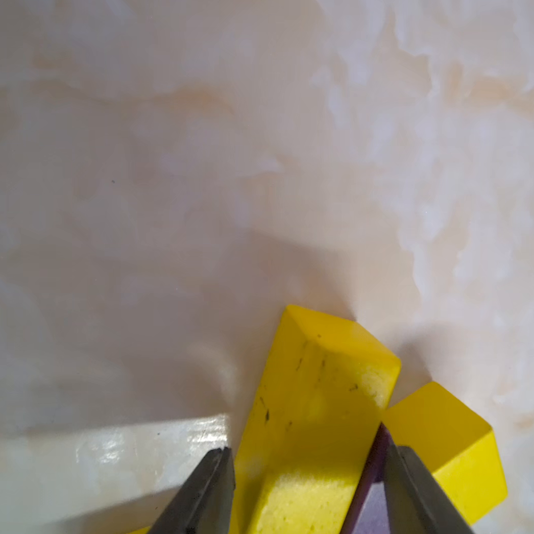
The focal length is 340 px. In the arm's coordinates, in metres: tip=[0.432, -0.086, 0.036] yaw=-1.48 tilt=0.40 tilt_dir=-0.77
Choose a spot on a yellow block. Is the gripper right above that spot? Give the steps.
Yellow block: at (314, 407)
Where the gripper would land: (305, 469)
Gap right in the image ≈ 0.002 m
Gap up in the image ≈ 0.020 m
Image right, in the arm's axes = (cos(yaw), sin(yaw)) = (cos(-1.48), sin(-1.48)) = (0.091, -0.996)
Image up, in the arm's axes = (-sin(yaw), cos(yaw)) = (0.996, 0.091)
Move = gap right × image right + gap up × image up = 0.002 × (0.091, -0.996) + 0.020 × (0.996, 0.091) = (0.020, 0.000) m
Target = tip + move = (0.432, -0.086) + (0.020, 0.000) = (0.452, -0.086) m
Distance to move = √(0.020² + 0.000²) = 0.02000 m
Lined up (within 0.02 m)? 0.02000 ≥ 0.02, so no
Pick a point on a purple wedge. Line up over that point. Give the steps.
Purple wedge: at (362, 512)
Where the gripper would land: (305, 469)
Gap right in the image ≈ 0.015 m
Gap up in the image ≈ -0.012 m
Image right, in the arm's axes = (cos(yaw), sin(yaw)) = (cos(-1.48), sin(-1.48)) = (0.091, -0.996)
Image up, in the arm's axes = (-sin(yaw), cos(yaw)) = (0.996, 0.091)
Move = gap right × image right + gap up × image up = 0.015 × (0.091, -0.996) + (-0.012) × (0.996, 0.091) = (-0.011, -0.016) m
Target = tip + move = (0.432, -0.086) + (-0.011, -0.016) = (0.421, -0.102) m
Distance to move = √((-0.011)² + (-0.016)²) = 0.019 m
Lined up before moving (within 0.02 m)? 0.019 < 0.02, so yes
